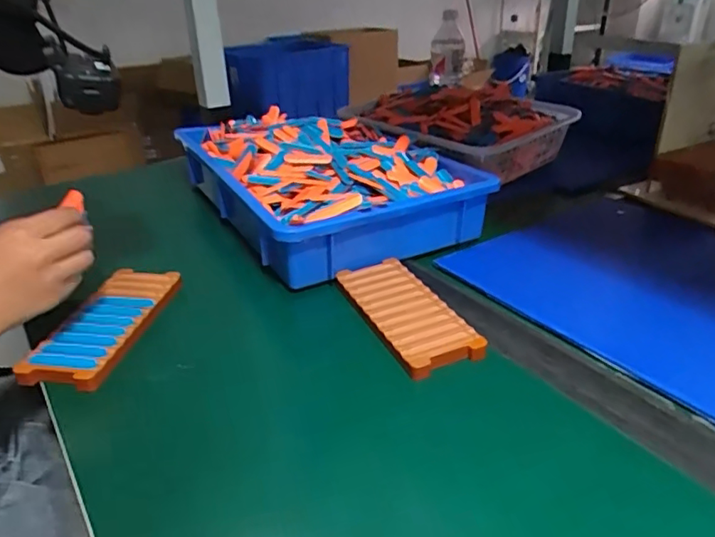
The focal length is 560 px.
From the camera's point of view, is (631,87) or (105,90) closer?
(105,90)

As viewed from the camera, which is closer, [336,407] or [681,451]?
[681,451]

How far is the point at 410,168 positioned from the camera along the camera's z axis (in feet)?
2.451

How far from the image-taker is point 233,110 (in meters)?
0.981

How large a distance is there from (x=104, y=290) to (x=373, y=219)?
0.297 m

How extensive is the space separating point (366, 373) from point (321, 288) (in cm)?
13.5

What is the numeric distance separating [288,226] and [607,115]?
2.508 ft

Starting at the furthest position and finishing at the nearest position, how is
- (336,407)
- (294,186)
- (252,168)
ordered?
(252,168) → (294,186) → (336,407)

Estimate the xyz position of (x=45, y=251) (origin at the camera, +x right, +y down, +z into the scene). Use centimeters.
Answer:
(-25.6, -1.4, 45.7)

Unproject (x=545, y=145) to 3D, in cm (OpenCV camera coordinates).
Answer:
(29.8, -19.4, 88.4)

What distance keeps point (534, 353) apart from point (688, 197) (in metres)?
0.463

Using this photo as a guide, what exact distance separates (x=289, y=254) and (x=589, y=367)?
11.74 inches

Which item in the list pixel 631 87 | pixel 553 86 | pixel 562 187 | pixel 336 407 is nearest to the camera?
pixel 336 407

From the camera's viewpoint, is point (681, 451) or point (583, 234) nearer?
point (681, 451)

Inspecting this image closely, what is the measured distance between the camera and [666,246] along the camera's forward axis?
0.707m

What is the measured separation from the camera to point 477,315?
0.550 metres

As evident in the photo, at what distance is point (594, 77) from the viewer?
1.175 m

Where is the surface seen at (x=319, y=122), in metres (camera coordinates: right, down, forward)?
(-0.060, -0.226, 0.865)

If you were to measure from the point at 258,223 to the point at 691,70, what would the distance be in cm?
62.6

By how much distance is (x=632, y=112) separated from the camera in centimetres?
102.0

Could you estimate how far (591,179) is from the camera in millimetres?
920

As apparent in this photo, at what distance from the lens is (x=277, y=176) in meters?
0.711

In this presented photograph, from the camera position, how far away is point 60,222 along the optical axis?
0.481 meters
